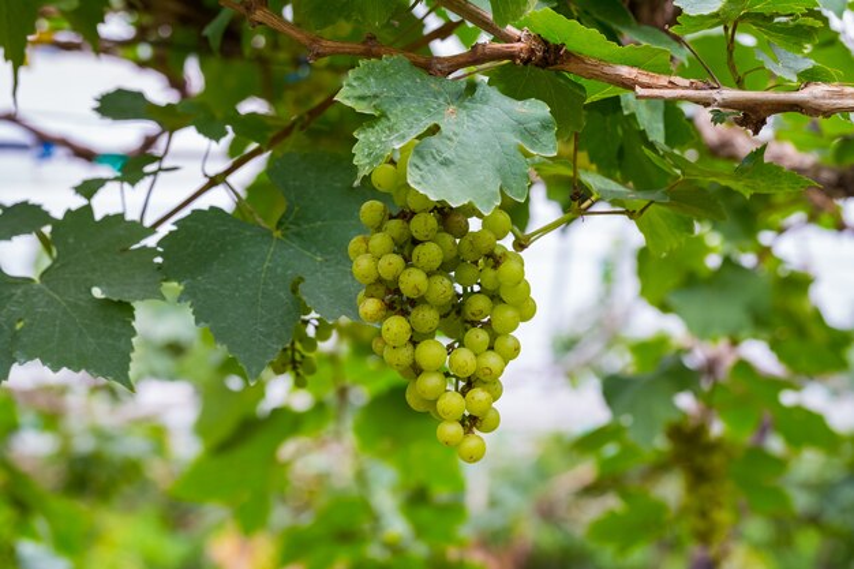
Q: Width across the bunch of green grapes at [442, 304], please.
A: 8.4 centimetres
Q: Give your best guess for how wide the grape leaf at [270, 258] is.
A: 12.1 centimetres
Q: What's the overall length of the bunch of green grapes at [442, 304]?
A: 16.2 centimetres
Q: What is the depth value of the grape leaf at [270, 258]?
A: 82.8 centimetres
